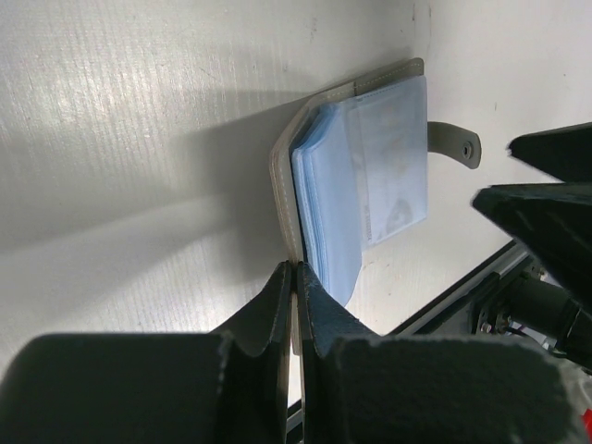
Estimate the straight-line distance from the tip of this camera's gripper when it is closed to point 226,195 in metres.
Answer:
0.046

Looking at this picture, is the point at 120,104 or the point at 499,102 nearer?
the point at 120,104

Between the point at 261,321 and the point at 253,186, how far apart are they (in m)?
0.097

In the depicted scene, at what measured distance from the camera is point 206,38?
0.137 metres

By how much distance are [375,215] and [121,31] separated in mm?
157

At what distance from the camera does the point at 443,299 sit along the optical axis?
0.360 metres

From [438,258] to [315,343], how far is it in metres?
0.283

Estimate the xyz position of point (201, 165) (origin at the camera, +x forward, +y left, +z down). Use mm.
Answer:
(152, 38, -28)

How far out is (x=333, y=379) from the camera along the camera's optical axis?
3.4cm

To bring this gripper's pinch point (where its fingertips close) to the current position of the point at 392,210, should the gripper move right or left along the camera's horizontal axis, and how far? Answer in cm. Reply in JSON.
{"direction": "right", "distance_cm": 6.4}

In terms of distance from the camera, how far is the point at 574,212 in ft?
0.473

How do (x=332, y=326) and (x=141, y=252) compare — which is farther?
(x=141, y=252)

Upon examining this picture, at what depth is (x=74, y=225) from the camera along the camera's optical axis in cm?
13.0

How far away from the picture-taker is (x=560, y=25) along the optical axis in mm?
333

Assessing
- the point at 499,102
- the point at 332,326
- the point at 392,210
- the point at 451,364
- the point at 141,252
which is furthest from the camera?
the point at 499,102

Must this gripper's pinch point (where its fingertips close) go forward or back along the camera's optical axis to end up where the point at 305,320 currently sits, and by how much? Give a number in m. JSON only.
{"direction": "back", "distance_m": 0.062}

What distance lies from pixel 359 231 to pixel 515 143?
0.102 metres

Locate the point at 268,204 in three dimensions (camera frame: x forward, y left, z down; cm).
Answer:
(18.2, 1.2, -1.3)

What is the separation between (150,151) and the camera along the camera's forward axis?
0.138 meters

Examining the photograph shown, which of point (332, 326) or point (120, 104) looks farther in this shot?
point (120, 104)

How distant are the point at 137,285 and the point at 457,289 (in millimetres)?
327

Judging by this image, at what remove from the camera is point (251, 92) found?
15.6 cm

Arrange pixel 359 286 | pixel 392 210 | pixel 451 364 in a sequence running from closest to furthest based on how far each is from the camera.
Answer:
pixel 451 364, pixel 392 210, pixel 359 286

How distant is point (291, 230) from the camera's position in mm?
144

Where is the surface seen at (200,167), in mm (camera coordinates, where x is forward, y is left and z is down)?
(153, 39, -27)

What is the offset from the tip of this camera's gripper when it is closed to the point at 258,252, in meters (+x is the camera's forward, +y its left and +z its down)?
(0.038, 0.016, -0.006)

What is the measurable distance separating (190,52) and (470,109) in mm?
229
